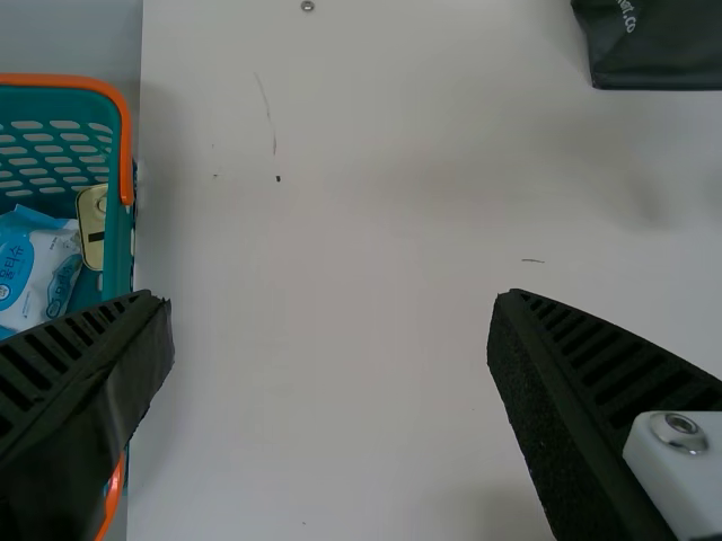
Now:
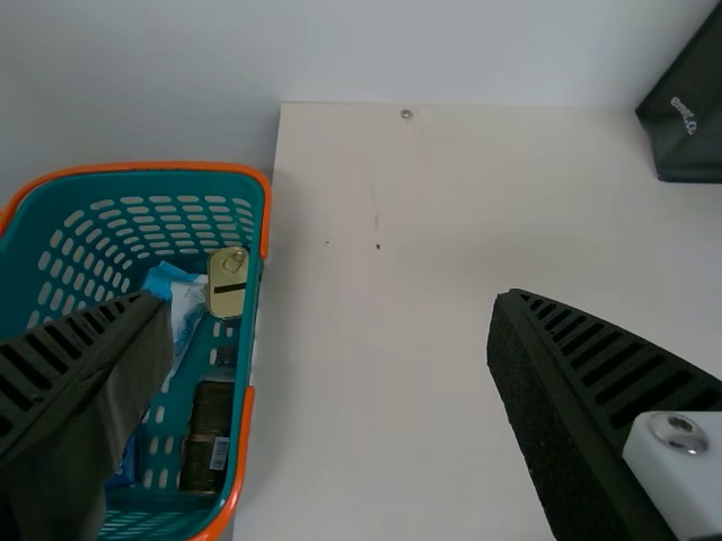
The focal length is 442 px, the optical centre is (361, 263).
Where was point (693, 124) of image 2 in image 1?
[632, 20]
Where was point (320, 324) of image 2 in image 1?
[214, 275]
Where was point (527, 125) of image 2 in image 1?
[451, 21]
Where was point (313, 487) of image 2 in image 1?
[216, 462]
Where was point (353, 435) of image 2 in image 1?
[260, 400]
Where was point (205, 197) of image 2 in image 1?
[51, 123]
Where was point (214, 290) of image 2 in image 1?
[89, 238]
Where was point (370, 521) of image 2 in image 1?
[284, 489]
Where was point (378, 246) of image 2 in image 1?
[279, 178]
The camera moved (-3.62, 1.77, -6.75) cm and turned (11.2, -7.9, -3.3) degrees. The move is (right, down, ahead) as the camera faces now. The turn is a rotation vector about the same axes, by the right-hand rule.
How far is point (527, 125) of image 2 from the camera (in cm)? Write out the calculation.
Match in image 1: (451, 21)
Lens distortion: small
Corrected for the turn = (451, 21) rotated by (-11.2, 7.9, 3.3) degrees = (518, 124)
Disparity in x = 518 - 527 = -9 px, too small to triangulate
Depth by eye ~ 58.0 cm
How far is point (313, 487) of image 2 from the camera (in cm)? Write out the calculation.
Match in image 1: (216, 462)
Lens distortion: small
Corrected for the turn = (216, 462) rotated by (-11.2, 7.9, 3.3) degrees = (254, 559)
Disparity in y = 559 - 487 = 72 px
Pixels from centre = 559 - 263 = 296 px
Depth = (focal length * move down - pixels from centre * move ahead) / disparity = (442 * 1.77 - 296 * (-6.75)) / 72 = (782.34 - (-1998)) / 72 = 2780.34 / 72 = 38.6 cm
